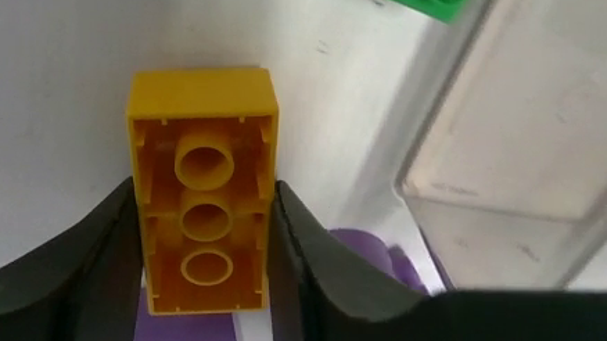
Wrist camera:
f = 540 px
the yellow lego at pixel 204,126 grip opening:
3.1 centimetres
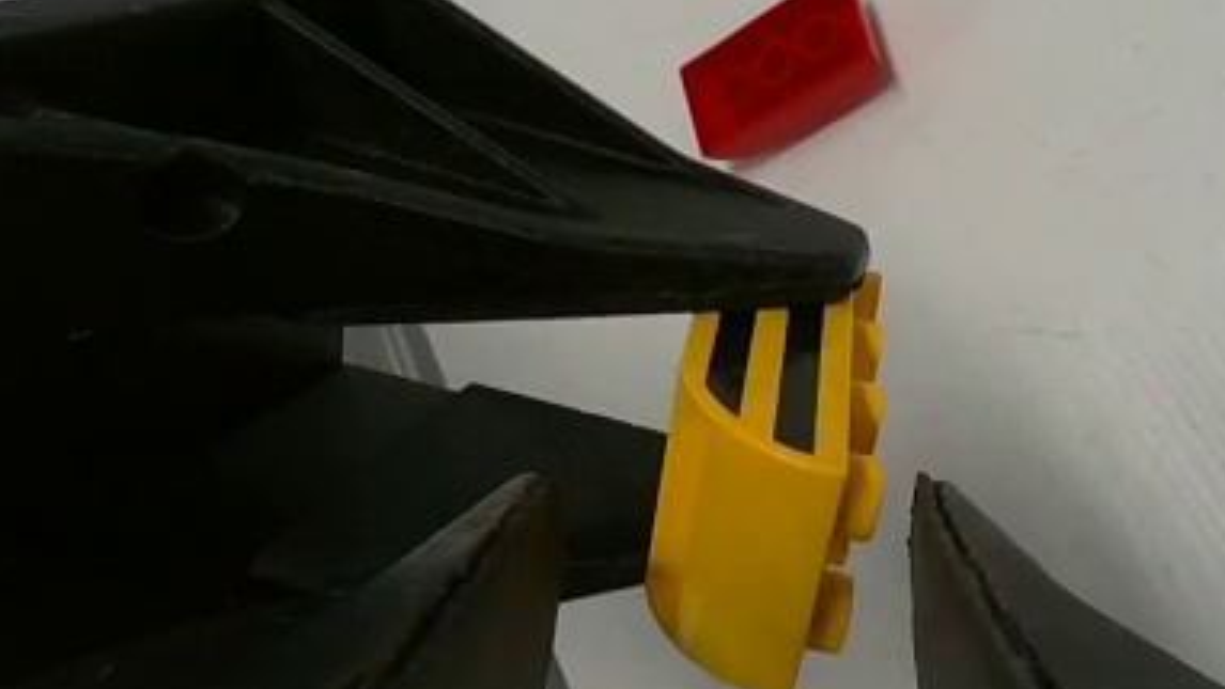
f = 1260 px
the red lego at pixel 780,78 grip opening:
3.6 centimetres
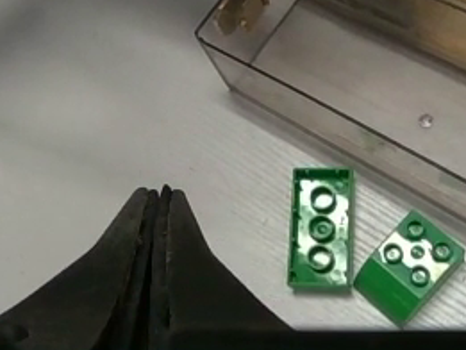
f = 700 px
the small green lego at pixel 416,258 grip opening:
3.3 centimetres
